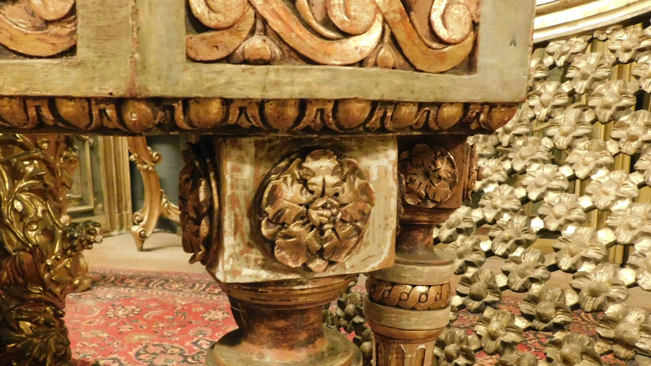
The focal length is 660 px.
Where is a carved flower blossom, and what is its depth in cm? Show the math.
Position in the image: (315, 209)
Endpoints: (290, 267), (337, 156)
Size in pixels = √((337 − 290)² + (267 − 156)²) = 121 px
Real size ≈ 7.5 cm
Distance from the camera = focal length × real size ÷ size in pixels = 660 × 7.5 ÷ 121 = 40.9 cm
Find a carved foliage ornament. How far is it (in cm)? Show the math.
Position in the image: (330, 19)
Endpoints: (190, 9), (473, 27)
Size in pixels = √((473 − 190)² + (27 − 9)²) = 284 px
Real size ≈ 16.0 cm
Distance from the camera = focal length × real size ÷ size in pixels = 660 × 16.0 ÷ 284 = 37.2 cm
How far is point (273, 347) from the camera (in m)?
0.452
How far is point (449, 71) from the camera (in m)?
0.416
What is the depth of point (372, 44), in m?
0.379
